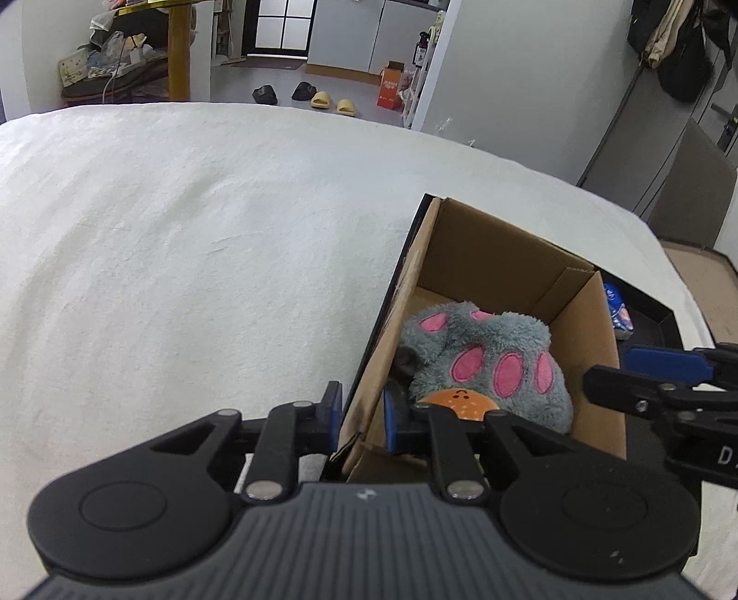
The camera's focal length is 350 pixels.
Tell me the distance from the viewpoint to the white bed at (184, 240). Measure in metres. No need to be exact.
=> 0.32 m
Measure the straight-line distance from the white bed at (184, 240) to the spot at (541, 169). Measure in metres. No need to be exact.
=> 1.70 m
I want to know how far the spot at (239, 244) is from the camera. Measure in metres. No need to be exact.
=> 0.32 m
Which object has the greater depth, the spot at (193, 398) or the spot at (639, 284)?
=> the spot at (639, 284)
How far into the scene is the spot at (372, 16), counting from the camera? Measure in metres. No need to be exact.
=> 1.75 m
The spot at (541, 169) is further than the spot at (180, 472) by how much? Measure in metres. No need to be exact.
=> 1.40 m
